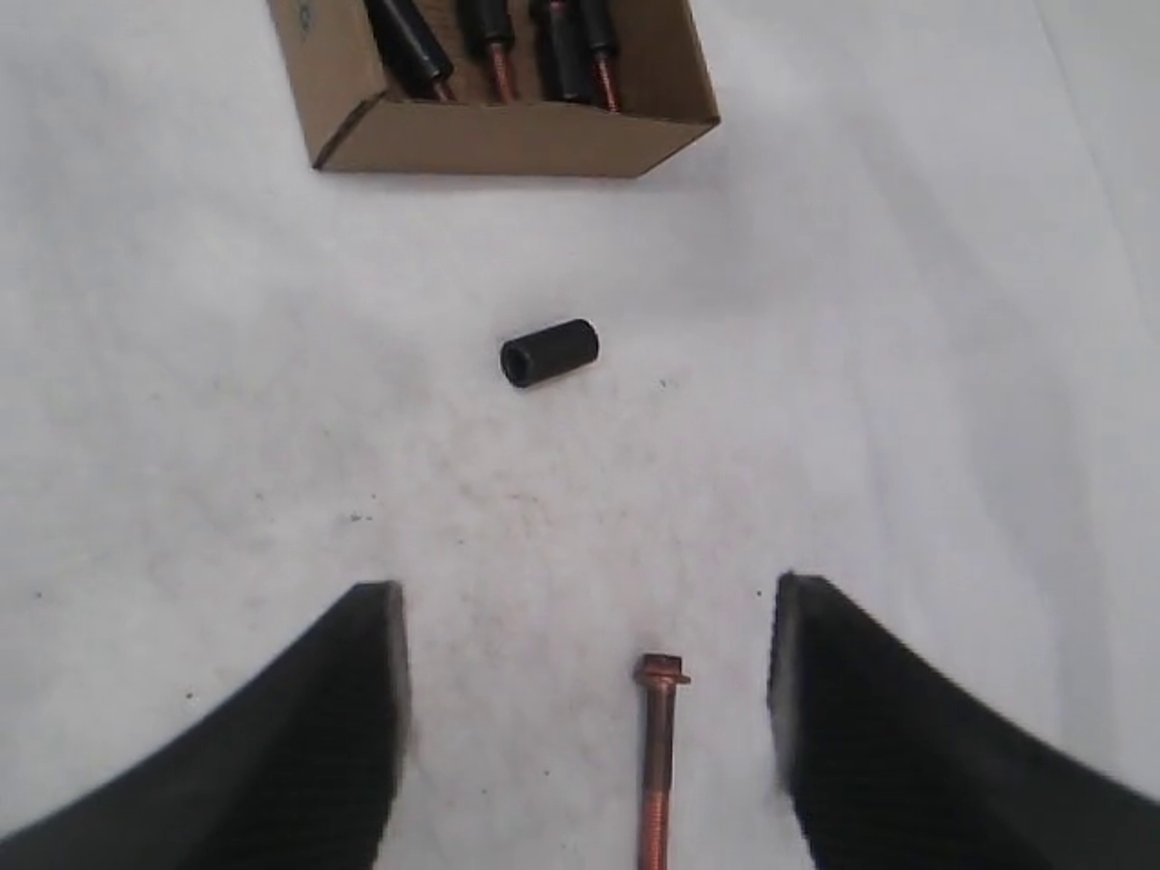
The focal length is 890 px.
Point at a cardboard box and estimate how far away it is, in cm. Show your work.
Position in the image: (510, 136)
Endpoints: (292, 89), (713, 89)
Size in the image = 713 - 292 = 421 px
Real size: about 15.2 cm
Distance = focal length * real size / size in the image = 890 * 15.2 / 421 = 32.1 cm
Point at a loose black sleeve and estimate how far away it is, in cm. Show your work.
Position in the image: (548, 354)
Endpoints: (502, 369), (596, 338)
Size in the image = sqrt((596 - 502)^2 + (369 - 338)^2) = 99 px
Real size: about 3.7 cm
Distance = focal length * real size / size in the image = 890 * 3.7 / 99 = 33.3 cm
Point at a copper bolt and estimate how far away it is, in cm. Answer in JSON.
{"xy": [657, 763], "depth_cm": 30.6}
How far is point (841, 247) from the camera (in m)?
0.446
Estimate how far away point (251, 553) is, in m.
0.248
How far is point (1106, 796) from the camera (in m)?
0.069
